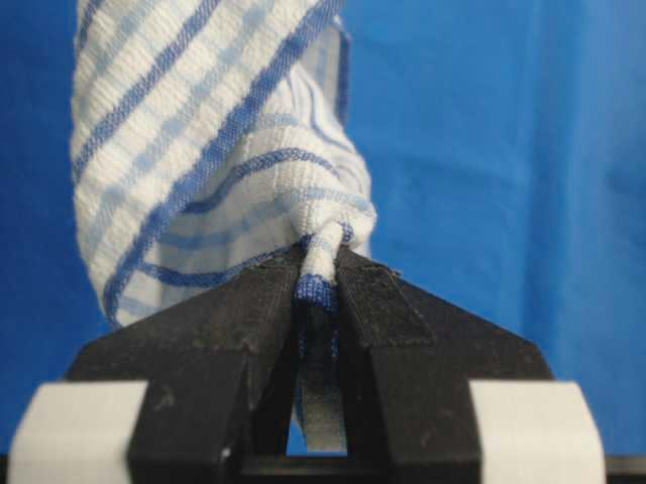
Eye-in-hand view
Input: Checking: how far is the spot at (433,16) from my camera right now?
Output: 0.511 m
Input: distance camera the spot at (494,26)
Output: 0.511 m
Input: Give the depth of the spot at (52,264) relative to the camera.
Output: 0.437 m
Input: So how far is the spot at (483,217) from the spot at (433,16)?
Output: 0.171 m
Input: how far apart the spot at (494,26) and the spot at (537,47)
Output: 0.038 m
